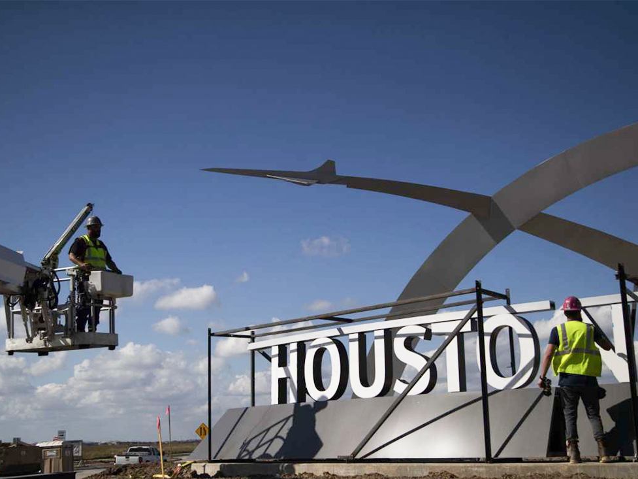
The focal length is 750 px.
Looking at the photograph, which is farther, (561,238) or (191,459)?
(561,238)

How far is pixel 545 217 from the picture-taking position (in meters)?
20.3

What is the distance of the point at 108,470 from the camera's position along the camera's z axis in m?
16.8

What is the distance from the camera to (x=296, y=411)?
1436 cm

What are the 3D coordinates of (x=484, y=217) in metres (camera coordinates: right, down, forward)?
(3.74, -0.50, 16.96)

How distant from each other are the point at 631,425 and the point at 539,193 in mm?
7225

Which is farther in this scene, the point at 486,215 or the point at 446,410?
the point at 486,215

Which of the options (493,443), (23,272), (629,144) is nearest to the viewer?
(493,443)

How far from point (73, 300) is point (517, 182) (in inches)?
371

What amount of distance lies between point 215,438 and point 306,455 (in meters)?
3.23

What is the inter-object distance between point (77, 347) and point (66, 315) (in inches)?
22.8

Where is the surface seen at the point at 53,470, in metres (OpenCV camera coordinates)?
(-4.70, 4.10, 13.45)

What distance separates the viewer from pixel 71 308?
42.3ft

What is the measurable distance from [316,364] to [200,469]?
3.04m

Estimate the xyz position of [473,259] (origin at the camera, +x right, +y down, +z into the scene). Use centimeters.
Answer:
(356, 45, 1734)

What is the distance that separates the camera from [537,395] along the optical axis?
34.3 ft

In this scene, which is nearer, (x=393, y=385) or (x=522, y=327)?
(x=522, y=327)

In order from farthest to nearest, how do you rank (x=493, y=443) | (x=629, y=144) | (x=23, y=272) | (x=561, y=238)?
(x=561, y=238) > (x=629, y=144) > (x=23, y=272) > (x=493, y=443)

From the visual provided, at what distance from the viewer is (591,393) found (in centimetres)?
932

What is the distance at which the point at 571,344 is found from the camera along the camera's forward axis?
941 cm

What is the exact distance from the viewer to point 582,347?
9.37m

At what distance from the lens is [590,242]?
2072cm

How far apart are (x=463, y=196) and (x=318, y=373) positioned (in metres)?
5.15
